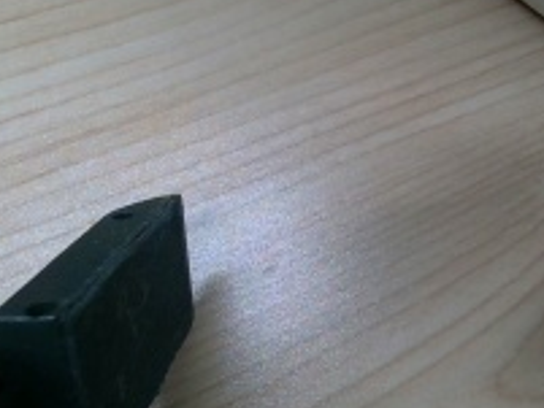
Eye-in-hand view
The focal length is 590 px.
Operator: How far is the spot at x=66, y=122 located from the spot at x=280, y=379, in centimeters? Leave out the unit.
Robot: 7
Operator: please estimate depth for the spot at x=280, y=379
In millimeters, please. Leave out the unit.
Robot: 100
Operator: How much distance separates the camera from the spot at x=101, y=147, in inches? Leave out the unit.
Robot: 5
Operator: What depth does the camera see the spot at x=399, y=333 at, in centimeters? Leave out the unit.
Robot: 10
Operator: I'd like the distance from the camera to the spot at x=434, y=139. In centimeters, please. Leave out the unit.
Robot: 12
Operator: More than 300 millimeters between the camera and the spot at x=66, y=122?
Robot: no
